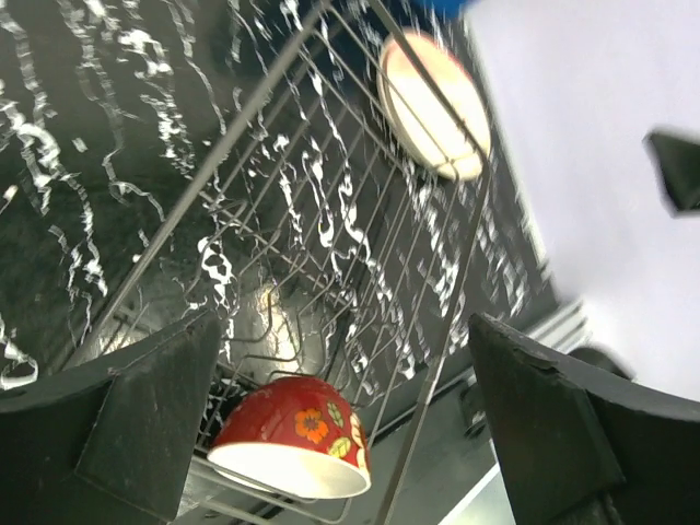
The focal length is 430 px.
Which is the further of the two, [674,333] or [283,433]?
[674,333]

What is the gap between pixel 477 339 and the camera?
0.468 feet

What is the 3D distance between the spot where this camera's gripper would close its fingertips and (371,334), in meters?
0.324

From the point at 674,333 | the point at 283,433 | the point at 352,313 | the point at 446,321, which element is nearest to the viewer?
the point at 283,433

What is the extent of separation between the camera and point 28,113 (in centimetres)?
30.5

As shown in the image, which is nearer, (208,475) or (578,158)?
(208,475)

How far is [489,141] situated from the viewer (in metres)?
0.711

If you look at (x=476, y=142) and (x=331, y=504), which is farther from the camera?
(x=476, y=142)

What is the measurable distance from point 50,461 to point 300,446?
213mm

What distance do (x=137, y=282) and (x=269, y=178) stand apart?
0.161 metres

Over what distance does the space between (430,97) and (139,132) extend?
397mm

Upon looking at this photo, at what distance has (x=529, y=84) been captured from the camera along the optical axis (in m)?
0.776

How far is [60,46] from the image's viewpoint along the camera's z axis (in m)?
0.327

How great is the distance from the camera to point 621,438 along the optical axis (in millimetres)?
68

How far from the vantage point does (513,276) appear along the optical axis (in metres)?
0.676

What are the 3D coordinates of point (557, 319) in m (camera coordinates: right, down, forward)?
(0.358, 0.093, 0.739)

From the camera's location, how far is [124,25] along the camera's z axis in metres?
0.361

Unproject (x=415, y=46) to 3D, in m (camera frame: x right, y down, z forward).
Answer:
(0.090, -0.312, 0.601)

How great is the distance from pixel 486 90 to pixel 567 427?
770 mm

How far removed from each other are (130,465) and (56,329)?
0.842 feet

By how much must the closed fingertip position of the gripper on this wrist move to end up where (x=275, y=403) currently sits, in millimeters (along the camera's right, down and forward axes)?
(-50, 73, 138)

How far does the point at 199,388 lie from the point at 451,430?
1.472 feet

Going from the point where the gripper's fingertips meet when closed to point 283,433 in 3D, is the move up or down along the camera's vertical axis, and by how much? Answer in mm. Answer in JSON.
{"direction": "down", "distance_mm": 85}

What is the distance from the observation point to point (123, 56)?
35.5 centimetres

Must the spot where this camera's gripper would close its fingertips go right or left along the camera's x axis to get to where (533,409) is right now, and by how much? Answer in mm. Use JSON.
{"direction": "right", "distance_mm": 45}

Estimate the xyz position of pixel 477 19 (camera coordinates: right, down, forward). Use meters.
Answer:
(0.242, -0.477, 0.814)

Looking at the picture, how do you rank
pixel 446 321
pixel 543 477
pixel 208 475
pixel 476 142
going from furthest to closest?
pixel 476 142
pixel 446 321
pixel 208 475
pixel 543 477
